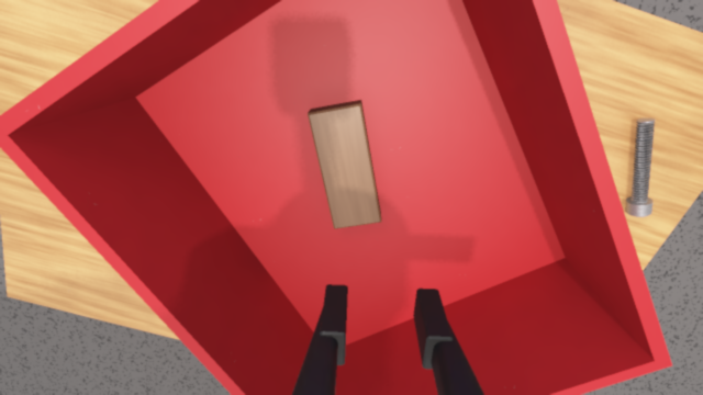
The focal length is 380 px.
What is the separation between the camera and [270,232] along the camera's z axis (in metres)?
0.238

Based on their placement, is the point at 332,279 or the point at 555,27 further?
the point at 332,279

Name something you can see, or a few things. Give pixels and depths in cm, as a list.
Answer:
- block (346, 164): 20.3 cm
- bin (249, 214): 23.3 cm
- bolt (642, 170): 20.7 cm

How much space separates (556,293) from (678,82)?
0.414 ft

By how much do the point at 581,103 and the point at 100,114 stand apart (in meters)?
0.198

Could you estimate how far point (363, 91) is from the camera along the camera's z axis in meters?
0.202

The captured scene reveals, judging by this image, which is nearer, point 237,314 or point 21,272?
point 237,314

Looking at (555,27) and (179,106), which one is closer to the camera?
(555,27)

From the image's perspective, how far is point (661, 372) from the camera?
0.277m

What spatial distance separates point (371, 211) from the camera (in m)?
0.214

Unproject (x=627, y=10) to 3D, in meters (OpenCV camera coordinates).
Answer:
(0.133, -0.090, 0.185)

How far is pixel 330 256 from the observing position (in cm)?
24.3

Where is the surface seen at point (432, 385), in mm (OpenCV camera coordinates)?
(44, 102, 209)

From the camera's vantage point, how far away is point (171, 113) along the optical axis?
0.689 ft

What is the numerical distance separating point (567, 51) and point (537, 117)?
0.045 m

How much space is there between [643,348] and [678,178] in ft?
0.350

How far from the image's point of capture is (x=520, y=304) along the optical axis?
0.225 m

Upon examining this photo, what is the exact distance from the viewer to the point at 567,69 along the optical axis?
11.8 cm
